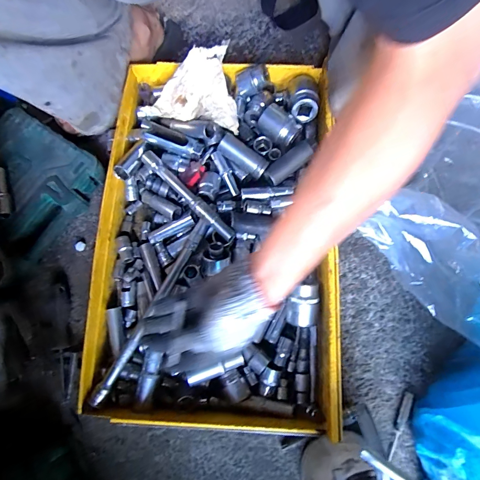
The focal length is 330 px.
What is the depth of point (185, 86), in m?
0.495
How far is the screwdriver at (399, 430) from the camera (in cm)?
45.1
